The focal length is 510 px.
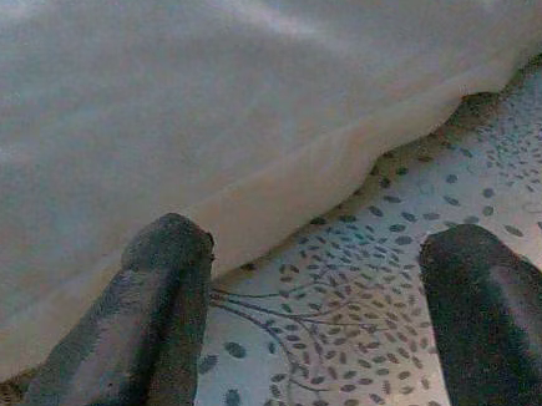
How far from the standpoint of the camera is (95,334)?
6.4 centimetres

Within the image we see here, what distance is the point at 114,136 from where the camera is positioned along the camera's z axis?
0.13 m

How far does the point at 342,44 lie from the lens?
0.15m

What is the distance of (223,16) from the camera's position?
0.420 ft

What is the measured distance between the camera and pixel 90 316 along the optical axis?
6.8 centimetres

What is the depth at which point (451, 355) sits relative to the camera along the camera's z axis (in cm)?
8.9

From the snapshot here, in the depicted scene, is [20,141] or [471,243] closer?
[471,243]

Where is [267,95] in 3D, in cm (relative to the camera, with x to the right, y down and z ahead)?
(-0.1, -3.1, 15.0)

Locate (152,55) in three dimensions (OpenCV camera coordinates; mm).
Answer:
(-29, -36, 126)

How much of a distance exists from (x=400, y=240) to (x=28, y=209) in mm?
161

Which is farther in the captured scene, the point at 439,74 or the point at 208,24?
the point at 439,74

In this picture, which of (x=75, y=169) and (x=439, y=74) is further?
(x=439, y=74)

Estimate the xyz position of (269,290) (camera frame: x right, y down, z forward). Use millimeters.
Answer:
(0, 37, 209)

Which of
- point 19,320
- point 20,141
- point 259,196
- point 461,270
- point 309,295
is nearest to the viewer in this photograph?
point 461,270

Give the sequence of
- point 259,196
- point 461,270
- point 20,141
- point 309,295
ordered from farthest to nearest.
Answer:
point 309,295 → point 259,196 → point 20,141 → point 461,270

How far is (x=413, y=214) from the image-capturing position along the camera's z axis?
0.24 meters

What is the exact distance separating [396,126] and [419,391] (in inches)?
3.89

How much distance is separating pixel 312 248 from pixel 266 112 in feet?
0.30

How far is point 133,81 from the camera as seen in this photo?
127 mm

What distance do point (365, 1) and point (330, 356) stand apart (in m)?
0.12

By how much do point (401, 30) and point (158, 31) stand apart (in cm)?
8.4

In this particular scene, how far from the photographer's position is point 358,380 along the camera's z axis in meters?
0.18
